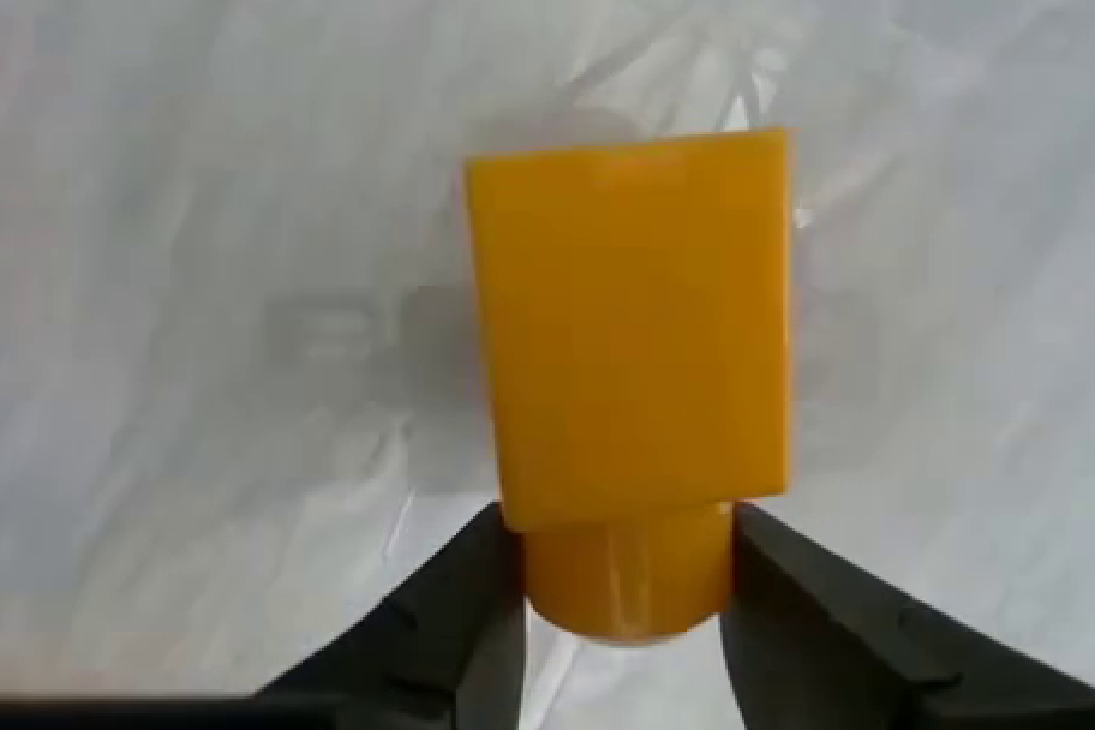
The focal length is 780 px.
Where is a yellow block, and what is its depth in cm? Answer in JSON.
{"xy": [632, 234], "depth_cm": 7.6}
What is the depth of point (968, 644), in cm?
6.6
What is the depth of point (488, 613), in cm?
7.9
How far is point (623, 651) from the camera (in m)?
0.15
